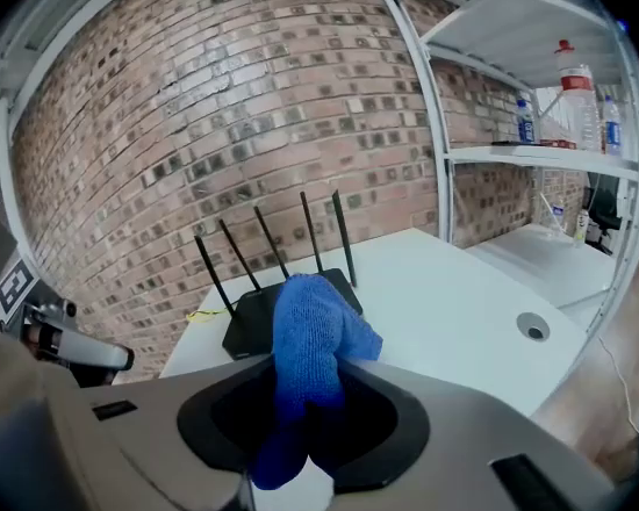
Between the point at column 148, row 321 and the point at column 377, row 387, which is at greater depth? point at column 148, row 321
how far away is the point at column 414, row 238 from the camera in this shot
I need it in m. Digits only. 0.574
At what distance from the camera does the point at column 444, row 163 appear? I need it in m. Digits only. 0.520
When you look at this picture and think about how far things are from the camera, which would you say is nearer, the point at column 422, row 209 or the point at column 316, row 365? point at column 316, row 365
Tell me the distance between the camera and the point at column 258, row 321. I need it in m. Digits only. 0.304
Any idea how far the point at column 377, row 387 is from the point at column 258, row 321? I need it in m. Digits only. 0.290
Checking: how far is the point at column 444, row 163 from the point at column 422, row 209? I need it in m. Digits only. 0.192
